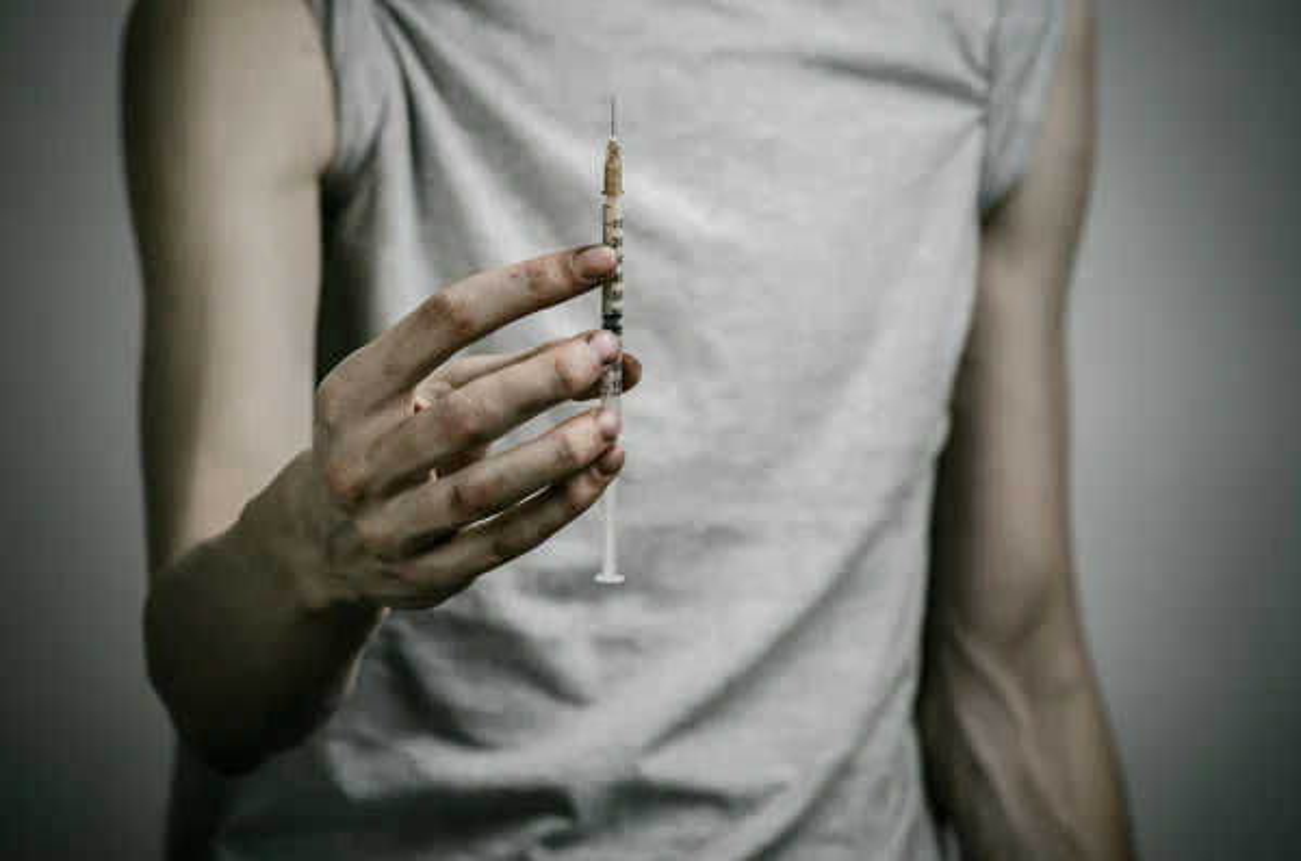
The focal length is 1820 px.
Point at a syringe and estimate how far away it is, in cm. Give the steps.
Position in the image: (610, 324)
Endpoints: (610, 103), (610, 580)
Apparent size = 580 - 103 = 477 px
Real size ≈ 14.2 cm
Depth = focal length × real size / apparent size = 1820 × 14.2 / 477 = 54.2 cm
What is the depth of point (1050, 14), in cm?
71.6
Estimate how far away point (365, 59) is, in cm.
61.1
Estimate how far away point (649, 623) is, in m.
0.658
